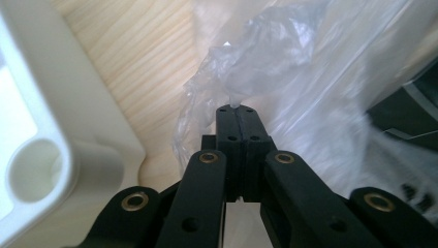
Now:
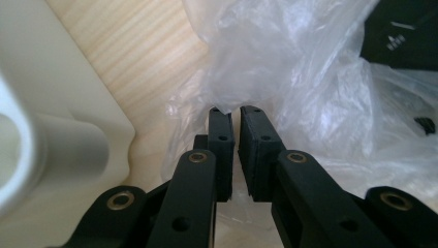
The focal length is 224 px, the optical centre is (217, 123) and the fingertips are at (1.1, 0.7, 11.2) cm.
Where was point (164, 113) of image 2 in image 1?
[172, 136]
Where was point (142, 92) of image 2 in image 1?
[153, 118]
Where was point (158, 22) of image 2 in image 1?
[171, 57]
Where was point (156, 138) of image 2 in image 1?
[164, 161]
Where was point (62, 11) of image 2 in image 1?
[89, 47]
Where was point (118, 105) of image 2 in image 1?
[132, 130]
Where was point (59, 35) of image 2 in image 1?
[85, 68]
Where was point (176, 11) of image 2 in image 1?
[186, 48]
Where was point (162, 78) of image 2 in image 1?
[172, 106]
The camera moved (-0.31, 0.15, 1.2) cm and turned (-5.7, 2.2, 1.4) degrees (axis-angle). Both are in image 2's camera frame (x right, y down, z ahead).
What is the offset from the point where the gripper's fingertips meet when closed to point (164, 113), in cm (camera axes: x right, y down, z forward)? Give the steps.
Match in image 1: (172, 136)
Lens distortion: small
Without the rotation = (172, 136) rotated by (5.7, -2.2, -1.4) degrees = (163, 115)
Disparity in y = 115 − 113 = 2 px, too small to triangulate
Depth ≈ 12.3 cm
Right of the camera = (x − centre x) × depth / focal length = (164 − 217) × 12.3 / 224 = -2.9 cm
Down from the camera = (y − centre y) × depth / focal length = (113 − 123) × 12.3 / 224 = -0.5 cm
From the fingertips = (right, down, depth) − fingertips = (-2.9, -0.5, 12.3) − (1.1, 0.7, 11.2) = (-4.0, -1.2, 1.1) cm
Would the fingertips close on that exact spot? maybe
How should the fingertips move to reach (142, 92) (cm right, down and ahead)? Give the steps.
Match in image 1: (153, 118)
Lens distortion: small
Without the rotation = (153, 118) rotated by (5.7, -2.2, -1.4) degrees = (143, 97)
Disparity in y = 97 − 92 = 5 px, too small to triangulate
Depth ≈ 12.6 cm
Right of the camera = (x − centre x) × depth / focal length = (142 − 217) × 12.6 / 224 = -4.2 cm
Down from the camera = (y − centre y) × depth / focal length = (92 − 123) × 12.6 / 224 = -1.7 cm
From the fingertips = (right, down, depth) − fingertips = (-4.2, -1.7, 12.6) − (1.1, 0.7, 11.2) = (-5.3, -2.4, 1.4) cm
Would the fingertips close on that exact spot? no
